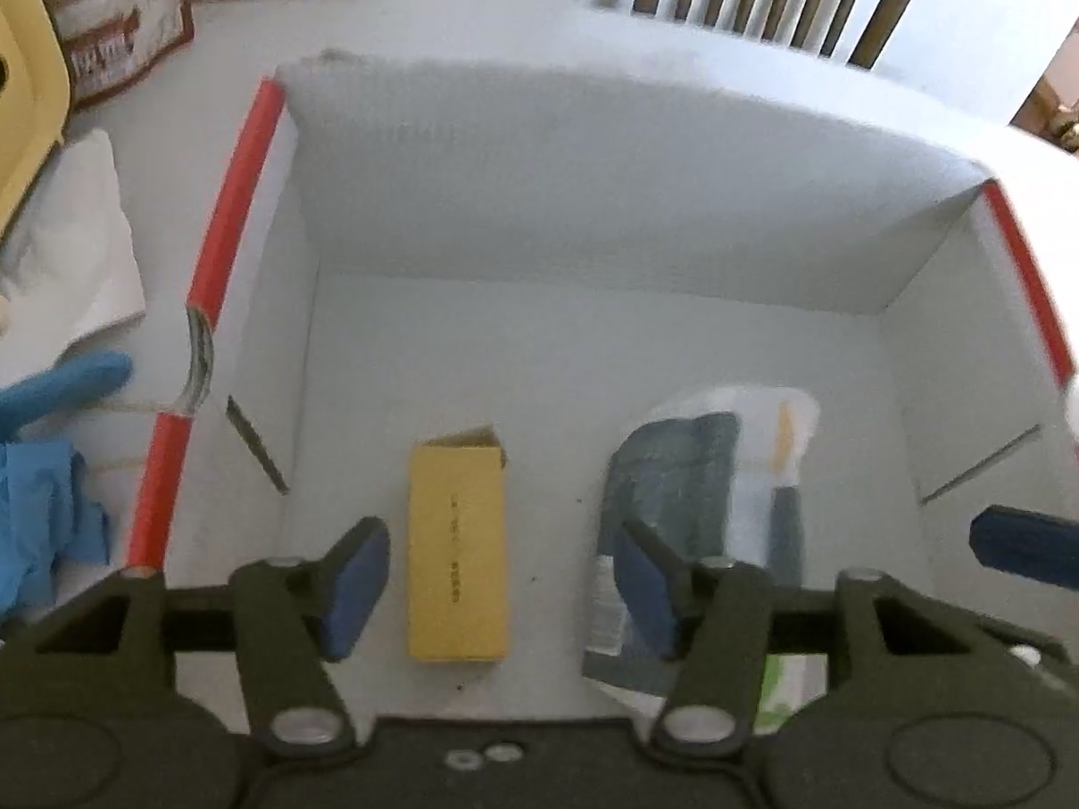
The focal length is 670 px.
viewer distance to the small yellow box = 19.1 cm
required jaw opening for the small yellow box = 3.0 cm
